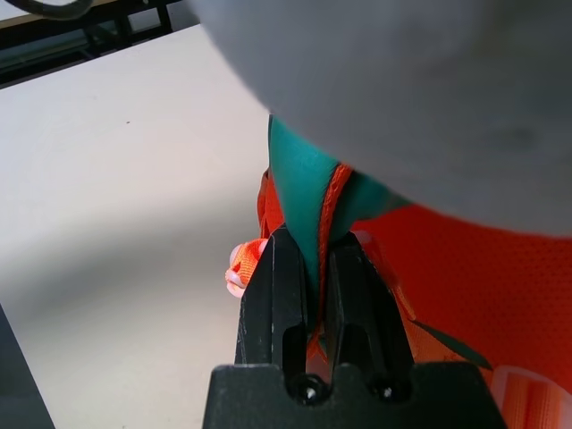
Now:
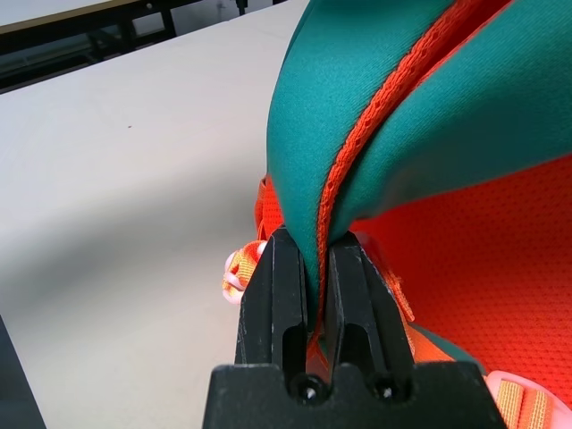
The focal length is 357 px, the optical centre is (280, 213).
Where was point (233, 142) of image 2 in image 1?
[235, 139]
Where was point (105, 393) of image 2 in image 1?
[112, 395]
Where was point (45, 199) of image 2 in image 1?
[46, 199]
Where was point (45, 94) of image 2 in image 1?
[42, 92]
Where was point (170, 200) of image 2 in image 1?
[172, 199]
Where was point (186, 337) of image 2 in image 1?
[192, 338]
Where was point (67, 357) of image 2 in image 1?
[73, 359]
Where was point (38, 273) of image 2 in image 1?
[42, 274]
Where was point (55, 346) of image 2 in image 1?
[61, 348]
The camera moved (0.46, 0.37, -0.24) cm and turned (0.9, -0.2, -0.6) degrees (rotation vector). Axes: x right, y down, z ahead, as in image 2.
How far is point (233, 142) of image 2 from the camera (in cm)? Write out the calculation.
Same point in image 1: (235, 139)
Lens distortion: small
Without the rotation = (235, 139) rotated by (-0.9, 0.2, 0.6) degrees = (237, 144)
Disparity in x = 237 - 233 = 4 px, too small to triangulate
Depth ≈ 46.1 cm
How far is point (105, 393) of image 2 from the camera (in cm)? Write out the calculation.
Same point in image 1: (112, 395)
Lens distortion: small
Without the rotation = (112, 395) rotated by (-0.9, 0.2, 0.6) degrees = (110, 400)
Disparity in y = 400 - 393 = 7 px, too small to triangulate
Depth ≈ 24.1 cm
